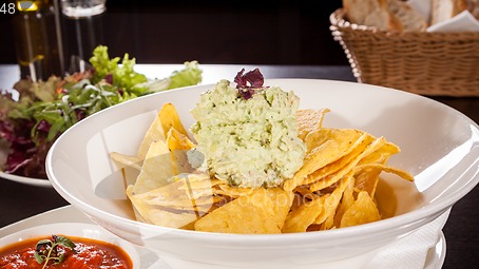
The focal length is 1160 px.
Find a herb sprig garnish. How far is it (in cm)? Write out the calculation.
Location: (52, 250)
Edge pixels: (36, 260), (70, 239)
Size in pixels = sqrt((70 - 36)^2 + (260 - 239)^2) = 40 px
True size: about 2.3 cm
Distance = focal length * true size / size in pixels = 1160 * 2.3 / 40 = 66.7 cm
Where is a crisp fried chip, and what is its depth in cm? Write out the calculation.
Location: (243, 215)
Edge pixels: (194, 225), (273, 210)
Size in pixels = sqrt((273 - 194)^2 + (225 - 210)^2) = 80 px
True size: about 4.6 cm
Distance = focal length * true size / size in pixels = 1160 * 4.6 / 80 = 66.7 cm
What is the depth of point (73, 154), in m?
0.720
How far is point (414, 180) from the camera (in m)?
0.718
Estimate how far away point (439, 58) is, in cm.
110.6
